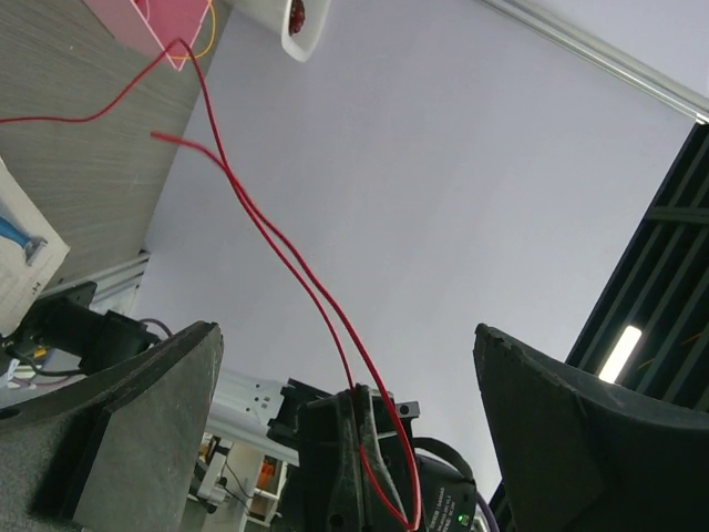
**Question:** remaining gripper advance to the pink box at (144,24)?
A. 502 mm B. 1106 mm C. 338 mm D. 745 mm
**Answer:** C

**Question:** If you want to line up with the pink box, is it a left or a right move?
A. left B. right
**Answer:** A

